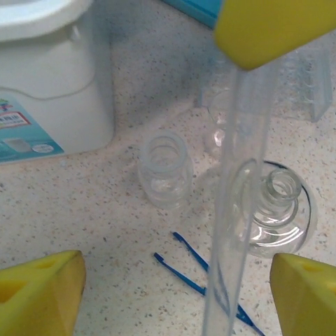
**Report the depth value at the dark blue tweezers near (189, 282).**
8.9 inches

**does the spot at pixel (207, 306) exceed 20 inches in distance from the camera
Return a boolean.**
false

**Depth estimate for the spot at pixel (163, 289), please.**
9.0 inches

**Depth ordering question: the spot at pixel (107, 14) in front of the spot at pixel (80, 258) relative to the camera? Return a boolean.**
false

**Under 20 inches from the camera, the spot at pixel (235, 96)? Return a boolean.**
true

